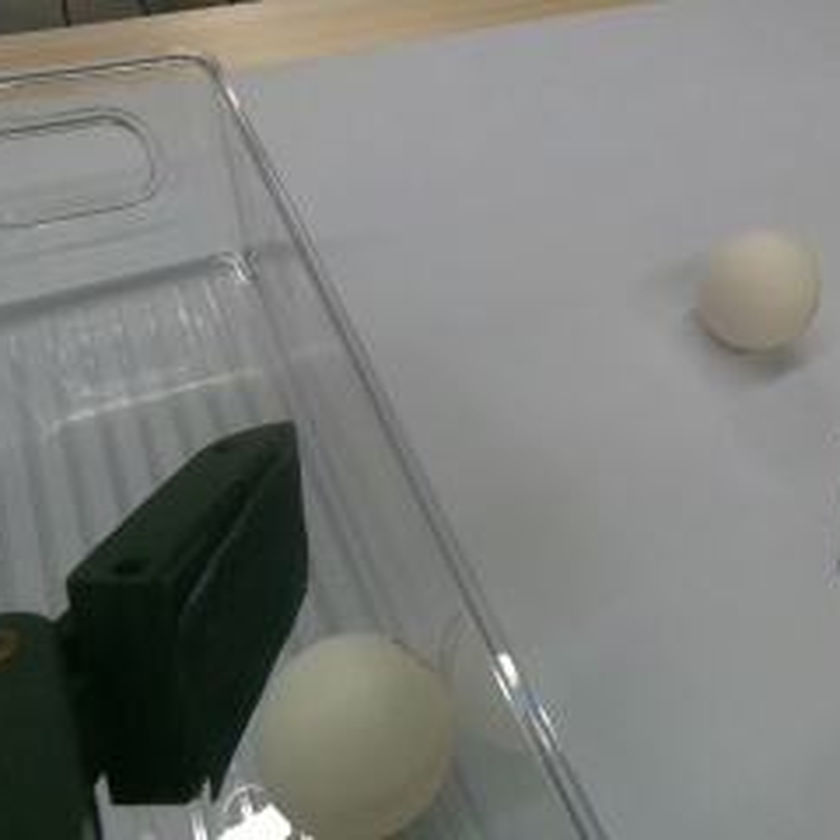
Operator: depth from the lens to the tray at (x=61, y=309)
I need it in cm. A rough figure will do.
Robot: 25 centimeters.
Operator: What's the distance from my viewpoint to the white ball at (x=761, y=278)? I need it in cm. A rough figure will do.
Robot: 24 centimeters.
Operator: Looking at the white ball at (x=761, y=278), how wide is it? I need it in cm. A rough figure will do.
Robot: 4 centimeters.
